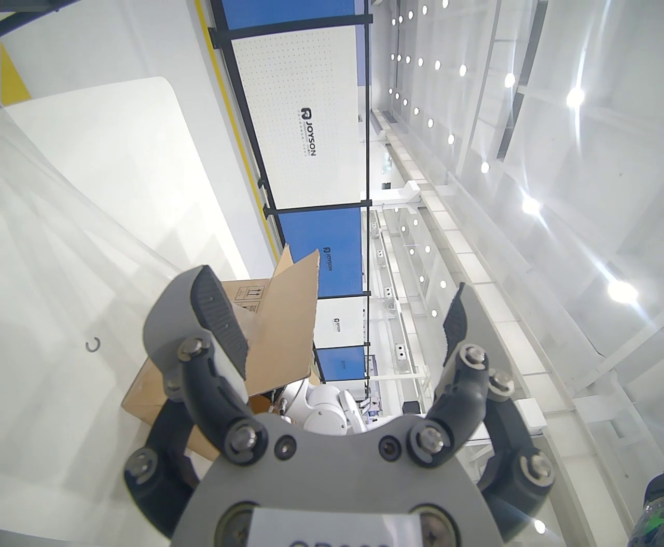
How far back from the lens is pixel 542,326? 4.10 meters.
How far back from the lens is pixel 235,86? 2.01 meters.
How far back from the lens is pixel 485,111? 4.83 meters.
How far back from the lens is pixel 297,132? 2.27 meters.
